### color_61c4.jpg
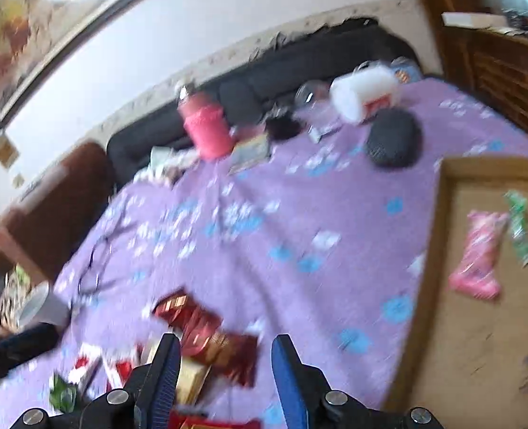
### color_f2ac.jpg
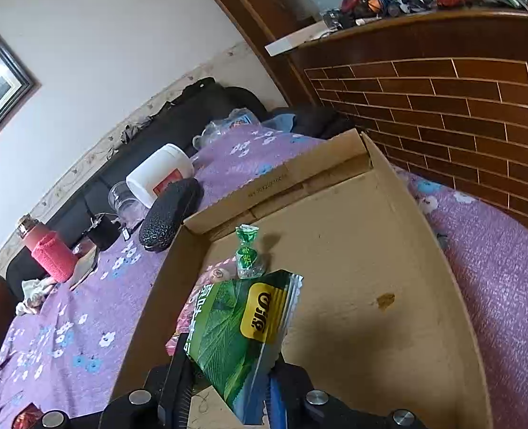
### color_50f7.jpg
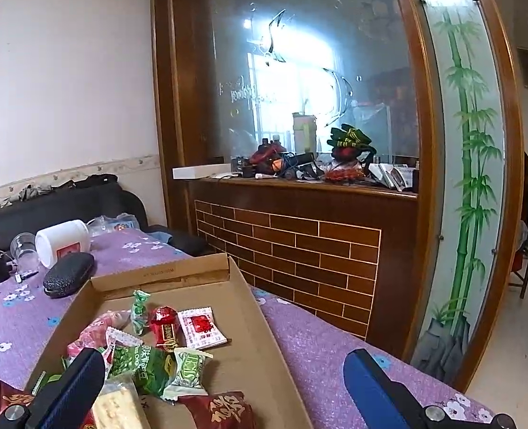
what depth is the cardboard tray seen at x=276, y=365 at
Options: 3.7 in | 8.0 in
8.0 in
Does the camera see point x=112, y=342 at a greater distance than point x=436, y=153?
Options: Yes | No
No
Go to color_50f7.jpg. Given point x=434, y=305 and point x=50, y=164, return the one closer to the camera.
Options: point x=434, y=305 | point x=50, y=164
point x=434, y=305
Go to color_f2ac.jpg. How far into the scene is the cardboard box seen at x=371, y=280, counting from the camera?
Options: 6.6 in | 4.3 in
6.6 in
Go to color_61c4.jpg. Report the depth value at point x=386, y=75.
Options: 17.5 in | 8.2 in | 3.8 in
17.5 in
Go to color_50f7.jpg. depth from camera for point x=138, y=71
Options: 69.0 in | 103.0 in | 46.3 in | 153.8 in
69.0 in
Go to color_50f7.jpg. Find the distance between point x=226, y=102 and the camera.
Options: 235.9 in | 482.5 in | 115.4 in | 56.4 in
56.4 in
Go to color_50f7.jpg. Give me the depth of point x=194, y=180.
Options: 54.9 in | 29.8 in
54.9 in
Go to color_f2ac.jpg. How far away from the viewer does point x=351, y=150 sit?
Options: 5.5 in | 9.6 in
9.6 in
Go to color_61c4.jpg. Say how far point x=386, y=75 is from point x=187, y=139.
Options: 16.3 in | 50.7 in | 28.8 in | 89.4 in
50.7 in
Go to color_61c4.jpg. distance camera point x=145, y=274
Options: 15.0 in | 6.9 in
15.0 in
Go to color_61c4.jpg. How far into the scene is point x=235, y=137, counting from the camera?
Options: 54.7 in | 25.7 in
25.7 in
